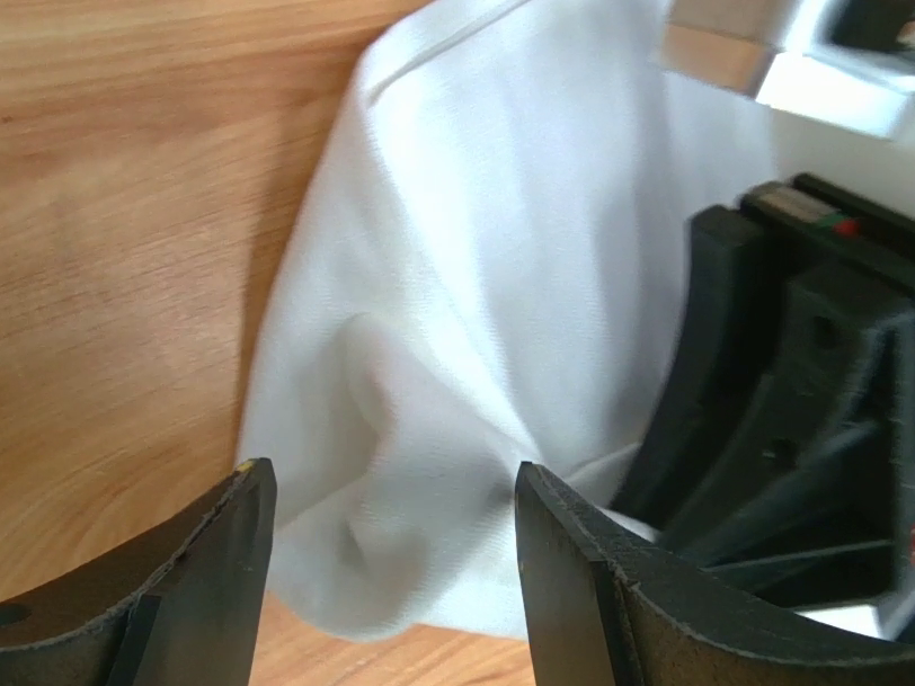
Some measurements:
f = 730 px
[request] you're the gripper. is the napkin at (461, 315) less than 1.9 in from your fingertips? Write 1 for yes and 0 for no.
[reply] 0
